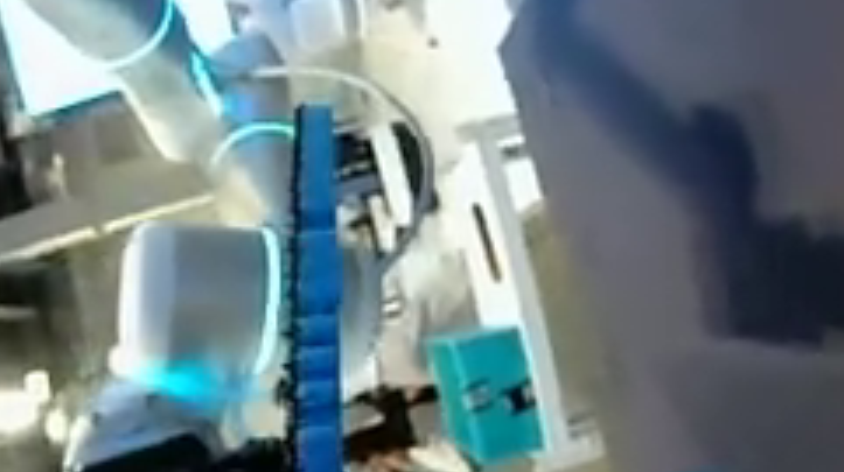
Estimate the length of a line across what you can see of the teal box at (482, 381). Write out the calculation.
Real size ≈ 29.2 cm
Opposite edges: (472, 334), (500, 460)
Size in pixels = √((500 − 472)² + (460 − 334)²) = 129 px
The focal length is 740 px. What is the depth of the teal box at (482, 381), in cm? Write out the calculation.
Distance from the camera = focal length × real size / size in pixels = 740 × 29.2 / 129 = 167.5 cm
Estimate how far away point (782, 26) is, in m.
0.414
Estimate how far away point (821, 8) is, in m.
0.368
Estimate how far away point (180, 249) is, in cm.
46.7
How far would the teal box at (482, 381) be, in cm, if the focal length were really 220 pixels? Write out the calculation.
Distance from the camera = focal length × real size / size in pixels = 220 × 29.2 / 129 = 49.8 cm
